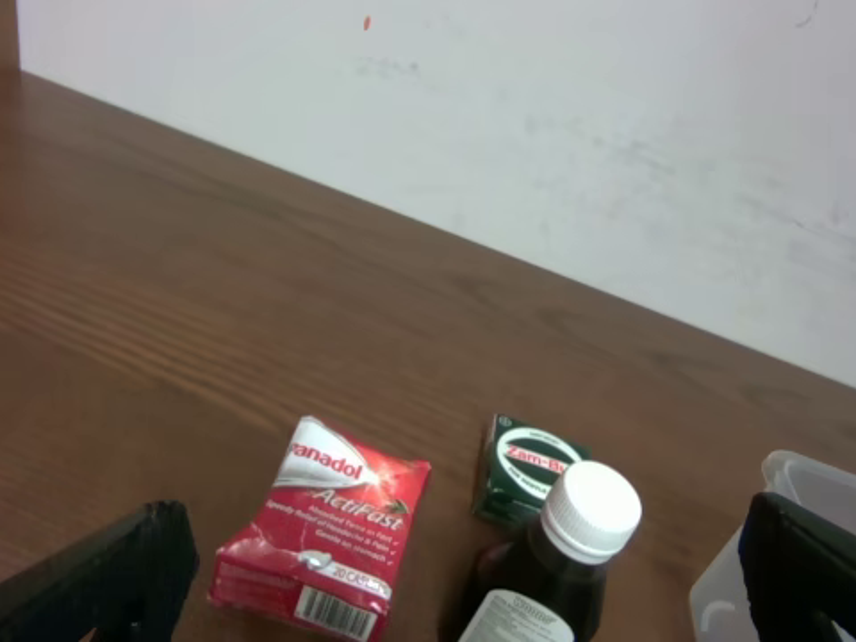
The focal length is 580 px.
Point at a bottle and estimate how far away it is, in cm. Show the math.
Location: (534, 589)
Edges: (505, 543), (602, 591)
Size in pixels = √((602 - 505)² + (591 - 543)²) = 108 px
True size ≈ 3.8 cm
Depth = focal length · true size / size in pixels = 580 · 3.8 / 108 = 20.4 cm
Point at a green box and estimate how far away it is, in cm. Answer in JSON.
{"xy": [526, 457], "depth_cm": 33.3}
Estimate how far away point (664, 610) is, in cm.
30.6
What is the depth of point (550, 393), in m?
0.439
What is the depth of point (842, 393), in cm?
61.7
